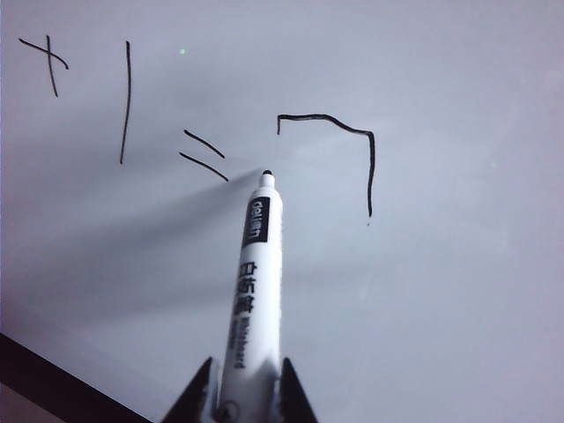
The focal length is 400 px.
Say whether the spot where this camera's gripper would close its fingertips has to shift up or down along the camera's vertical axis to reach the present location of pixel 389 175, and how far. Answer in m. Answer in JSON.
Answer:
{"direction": "up", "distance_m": 0.052}

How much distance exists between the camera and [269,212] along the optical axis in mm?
152

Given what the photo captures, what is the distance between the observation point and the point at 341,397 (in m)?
0.265

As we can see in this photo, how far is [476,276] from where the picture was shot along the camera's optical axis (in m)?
0.186

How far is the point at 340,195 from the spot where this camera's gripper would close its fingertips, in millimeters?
111

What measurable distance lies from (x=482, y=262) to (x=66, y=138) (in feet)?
0.783

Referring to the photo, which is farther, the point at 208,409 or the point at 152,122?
the point at 152,122

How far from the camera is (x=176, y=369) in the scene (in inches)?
12.88

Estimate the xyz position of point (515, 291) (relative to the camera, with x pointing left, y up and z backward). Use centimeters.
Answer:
(-10.3, -3.7, -18.2)

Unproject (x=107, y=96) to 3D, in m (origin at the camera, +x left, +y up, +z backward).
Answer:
(0.096, 0.061, -0.216)

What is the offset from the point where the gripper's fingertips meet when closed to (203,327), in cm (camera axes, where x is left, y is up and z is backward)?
(5.1, -4.6, -19.0)

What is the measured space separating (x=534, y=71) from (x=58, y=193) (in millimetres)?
276

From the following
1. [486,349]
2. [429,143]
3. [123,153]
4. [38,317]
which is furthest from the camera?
[38,317]

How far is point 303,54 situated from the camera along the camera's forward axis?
16.6 centimetres

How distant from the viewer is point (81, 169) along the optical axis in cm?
25.2

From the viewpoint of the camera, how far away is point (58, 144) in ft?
0.815

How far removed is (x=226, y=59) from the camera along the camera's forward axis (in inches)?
7.09

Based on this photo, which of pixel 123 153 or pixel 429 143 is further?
pixel 123 153

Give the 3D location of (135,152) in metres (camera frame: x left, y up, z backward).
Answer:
(0.086, 0.033, -0.228)

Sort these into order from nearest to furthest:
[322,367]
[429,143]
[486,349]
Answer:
[429,143] → [486,349] → [322,367]

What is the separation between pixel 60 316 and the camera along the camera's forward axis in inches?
14.04

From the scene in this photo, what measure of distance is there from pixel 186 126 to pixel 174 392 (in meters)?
0.249

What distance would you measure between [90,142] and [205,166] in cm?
7.8

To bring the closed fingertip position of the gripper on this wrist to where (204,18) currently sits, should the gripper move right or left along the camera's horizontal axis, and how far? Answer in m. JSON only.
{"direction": "left", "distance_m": 0.027}

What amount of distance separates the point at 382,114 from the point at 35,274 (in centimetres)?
31.6

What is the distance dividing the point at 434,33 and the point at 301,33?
0.051 m

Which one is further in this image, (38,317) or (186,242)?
(38,317)
